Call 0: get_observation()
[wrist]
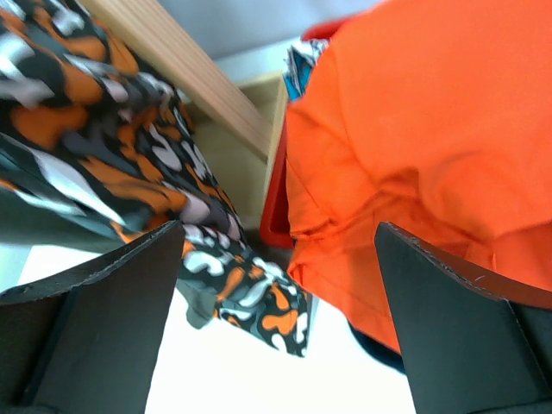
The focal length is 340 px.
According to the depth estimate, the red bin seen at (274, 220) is 371mm from the camera.
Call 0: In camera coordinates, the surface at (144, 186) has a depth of 200mm.
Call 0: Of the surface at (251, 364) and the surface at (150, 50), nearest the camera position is the surface at (150, 50).
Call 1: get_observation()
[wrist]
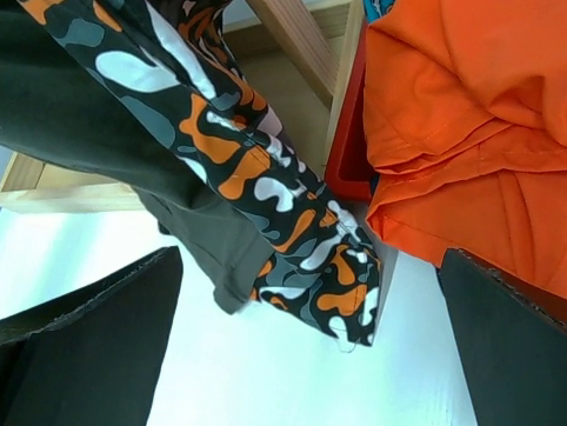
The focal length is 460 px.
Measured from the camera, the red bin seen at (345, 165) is 404mm away.
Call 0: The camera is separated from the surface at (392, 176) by 250mm.
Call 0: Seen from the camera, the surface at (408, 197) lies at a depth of 254mm.
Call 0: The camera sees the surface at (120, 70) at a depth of 244mm.
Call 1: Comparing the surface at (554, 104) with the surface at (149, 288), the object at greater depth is the surface at (554, 104).
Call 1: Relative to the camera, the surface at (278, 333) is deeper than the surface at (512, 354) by 350mm.
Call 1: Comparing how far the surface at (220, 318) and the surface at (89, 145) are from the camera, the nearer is the surface at (89, 145).
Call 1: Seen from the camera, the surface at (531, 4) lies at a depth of 279mm.
